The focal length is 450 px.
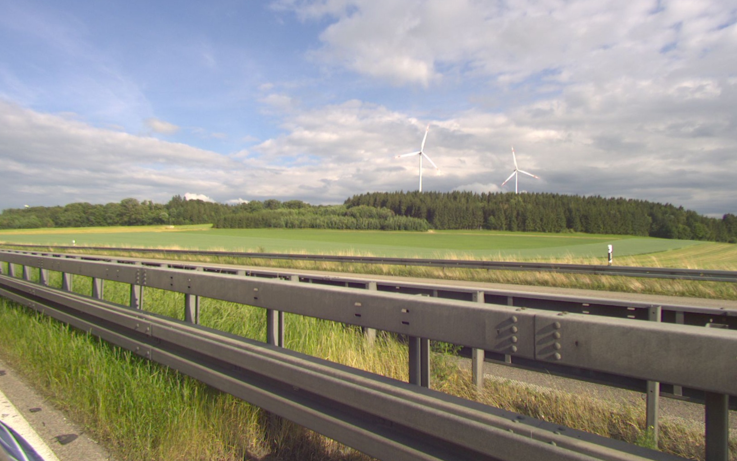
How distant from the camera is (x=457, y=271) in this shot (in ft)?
58.4

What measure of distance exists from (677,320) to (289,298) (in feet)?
29.2

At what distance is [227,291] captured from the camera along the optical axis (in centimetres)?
1424

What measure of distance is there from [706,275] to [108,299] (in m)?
14.5

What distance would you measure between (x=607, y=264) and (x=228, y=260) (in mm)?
21989

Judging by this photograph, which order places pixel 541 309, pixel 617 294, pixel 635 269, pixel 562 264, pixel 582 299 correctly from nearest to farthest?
pixel 541 309, pixel 582 299, pixel 617 294, pixel 635 269, pixel 562 264

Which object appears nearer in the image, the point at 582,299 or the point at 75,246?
the point at 582,299

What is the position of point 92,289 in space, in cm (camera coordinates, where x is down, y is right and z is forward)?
(91, -437, 721)

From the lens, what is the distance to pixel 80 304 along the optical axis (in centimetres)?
496

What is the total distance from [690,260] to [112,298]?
15.0 m

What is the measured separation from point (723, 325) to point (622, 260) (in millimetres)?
6800

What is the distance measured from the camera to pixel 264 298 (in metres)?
12.3

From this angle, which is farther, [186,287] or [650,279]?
[186,287]

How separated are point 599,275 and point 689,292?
7.90 ft

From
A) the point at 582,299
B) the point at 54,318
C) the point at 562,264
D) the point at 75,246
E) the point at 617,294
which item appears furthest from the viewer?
the point at 75,246

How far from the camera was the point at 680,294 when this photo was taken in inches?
494

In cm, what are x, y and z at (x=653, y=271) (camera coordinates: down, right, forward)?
(120, 861, 1342)

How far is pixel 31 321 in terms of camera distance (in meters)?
6.63

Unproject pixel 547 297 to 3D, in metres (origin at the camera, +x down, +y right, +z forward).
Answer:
(1.74, 4.86, 12.11)

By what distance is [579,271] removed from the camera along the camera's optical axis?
48.4 feet

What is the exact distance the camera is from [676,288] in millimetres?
12839

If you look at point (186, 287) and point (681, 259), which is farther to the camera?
point (186, 287)

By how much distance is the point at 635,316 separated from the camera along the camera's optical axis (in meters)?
9.03
